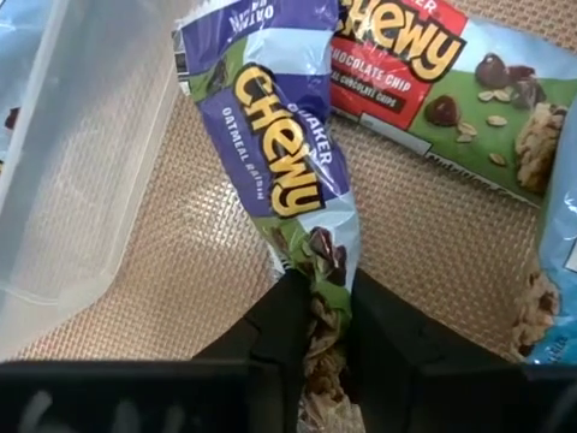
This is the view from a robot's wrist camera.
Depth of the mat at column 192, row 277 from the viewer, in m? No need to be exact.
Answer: 0.12m.
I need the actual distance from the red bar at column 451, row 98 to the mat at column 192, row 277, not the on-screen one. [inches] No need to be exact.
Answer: 3in.
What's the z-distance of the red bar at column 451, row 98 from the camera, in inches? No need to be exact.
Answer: 4in.
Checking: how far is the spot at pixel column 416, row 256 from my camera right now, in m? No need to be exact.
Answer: 0.11m.
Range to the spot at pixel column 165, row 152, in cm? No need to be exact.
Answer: 12cm.
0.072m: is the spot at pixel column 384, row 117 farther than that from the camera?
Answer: Yes.
